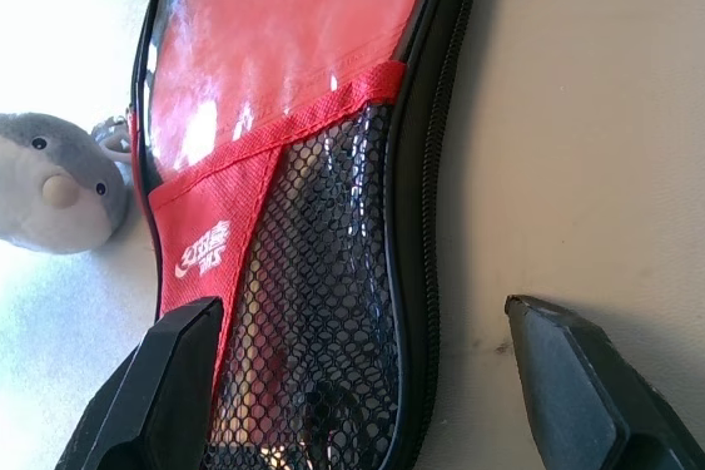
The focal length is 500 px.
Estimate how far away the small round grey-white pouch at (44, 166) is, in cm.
24.8
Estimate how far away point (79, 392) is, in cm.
26.7
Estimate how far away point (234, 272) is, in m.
0.17
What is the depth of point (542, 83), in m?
0.15
